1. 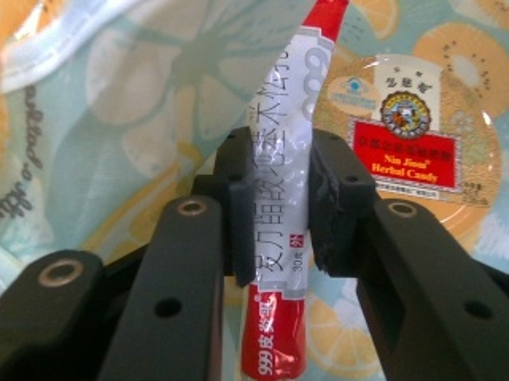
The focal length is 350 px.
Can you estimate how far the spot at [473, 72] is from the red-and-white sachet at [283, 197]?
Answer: 12.3 centimetres
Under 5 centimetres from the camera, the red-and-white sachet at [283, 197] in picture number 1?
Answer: Nope
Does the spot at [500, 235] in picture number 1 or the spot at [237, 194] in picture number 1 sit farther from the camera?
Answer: The spot at [500, 235] in picture number 1
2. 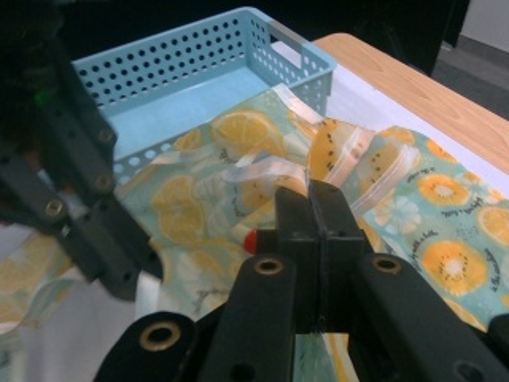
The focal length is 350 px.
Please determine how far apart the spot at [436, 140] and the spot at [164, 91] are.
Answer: 35.8 centimetres
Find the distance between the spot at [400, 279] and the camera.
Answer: 6.5 centimetres
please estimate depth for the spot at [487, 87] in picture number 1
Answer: 15.1 centimetres
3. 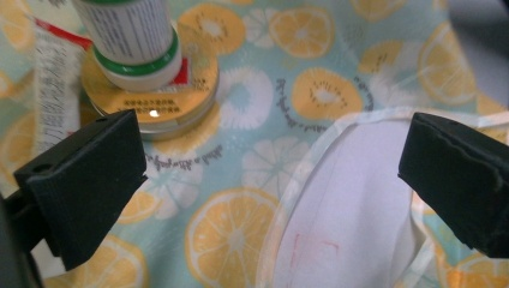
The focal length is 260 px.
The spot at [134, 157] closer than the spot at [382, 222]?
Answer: Yep
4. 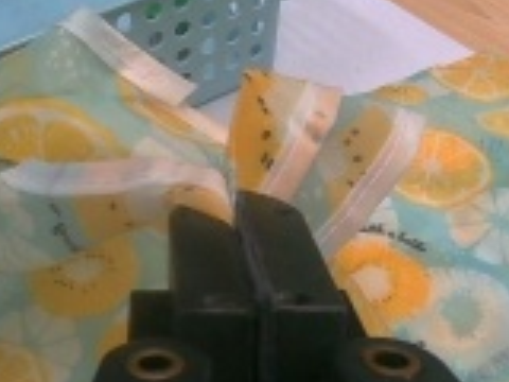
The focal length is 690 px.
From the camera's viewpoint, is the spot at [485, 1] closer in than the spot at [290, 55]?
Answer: Nope
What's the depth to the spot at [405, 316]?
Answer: 27.9 centimetres
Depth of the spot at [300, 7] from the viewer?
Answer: 44.4 centimetres
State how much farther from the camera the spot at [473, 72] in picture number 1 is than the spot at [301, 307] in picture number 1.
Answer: 5.5 centimetres
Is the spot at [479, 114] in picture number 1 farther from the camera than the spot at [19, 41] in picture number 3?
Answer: Nope
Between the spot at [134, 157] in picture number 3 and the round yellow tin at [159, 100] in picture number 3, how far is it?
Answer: 6.1 centimetres
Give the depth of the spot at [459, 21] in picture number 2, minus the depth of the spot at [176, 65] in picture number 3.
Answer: 146.6 centimetres
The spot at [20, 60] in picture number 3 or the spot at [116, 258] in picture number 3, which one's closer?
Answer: The spot at [116, 258] in picture number 3
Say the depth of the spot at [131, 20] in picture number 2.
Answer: 77.0 centimetres
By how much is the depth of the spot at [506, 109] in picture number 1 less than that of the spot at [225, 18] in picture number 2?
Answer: 32.0 centimetres
